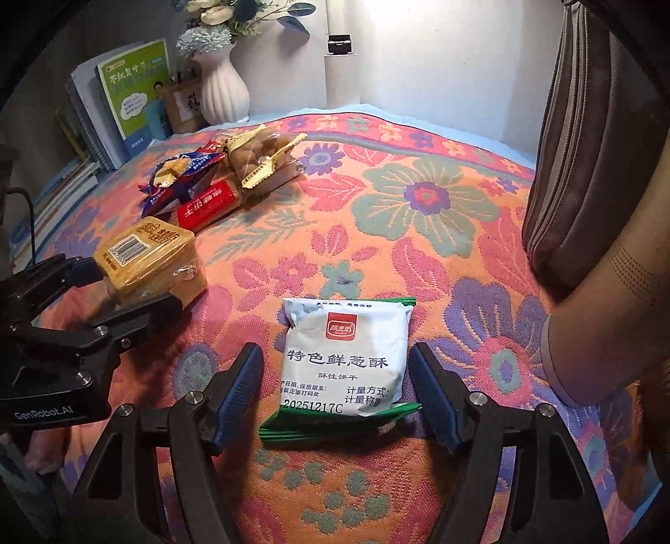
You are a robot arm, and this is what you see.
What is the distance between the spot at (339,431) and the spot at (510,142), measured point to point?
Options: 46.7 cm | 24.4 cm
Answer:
46.7 cm
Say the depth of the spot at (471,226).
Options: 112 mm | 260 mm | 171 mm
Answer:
171 mm
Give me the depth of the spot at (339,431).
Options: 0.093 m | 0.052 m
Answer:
0.093 m
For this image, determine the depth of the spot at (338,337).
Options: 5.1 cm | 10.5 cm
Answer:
10.5 cm
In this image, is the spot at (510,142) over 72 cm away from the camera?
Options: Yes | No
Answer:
No
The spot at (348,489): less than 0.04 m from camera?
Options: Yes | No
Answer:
No
